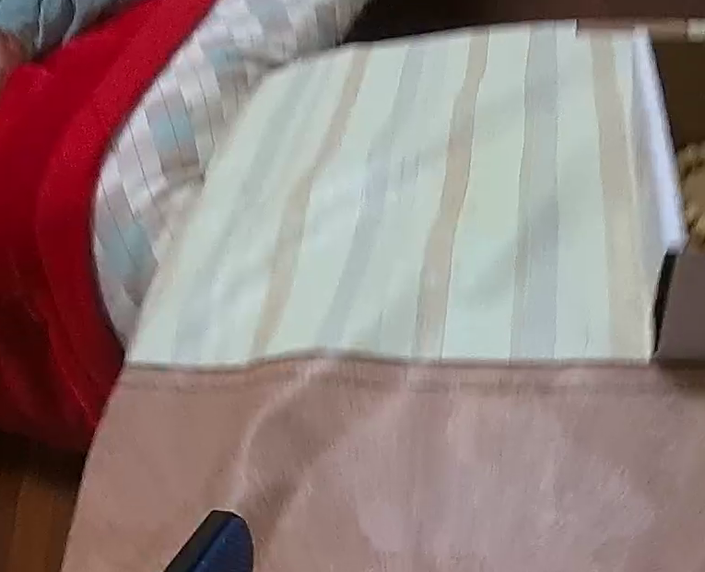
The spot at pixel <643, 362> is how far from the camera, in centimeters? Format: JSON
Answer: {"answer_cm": 18.6}
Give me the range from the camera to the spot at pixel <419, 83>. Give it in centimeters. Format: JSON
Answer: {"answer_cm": 33.1}
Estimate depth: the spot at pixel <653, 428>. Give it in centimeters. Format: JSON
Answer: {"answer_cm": 17.2}
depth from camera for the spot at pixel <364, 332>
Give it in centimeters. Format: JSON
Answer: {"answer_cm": 23.7}
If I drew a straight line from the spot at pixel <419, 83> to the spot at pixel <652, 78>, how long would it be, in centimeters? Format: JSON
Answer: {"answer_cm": 17.6}
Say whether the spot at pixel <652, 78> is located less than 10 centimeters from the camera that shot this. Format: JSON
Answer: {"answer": false}
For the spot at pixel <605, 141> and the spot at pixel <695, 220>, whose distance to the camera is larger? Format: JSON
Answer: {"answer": "spot at pixel <605, 141>"}
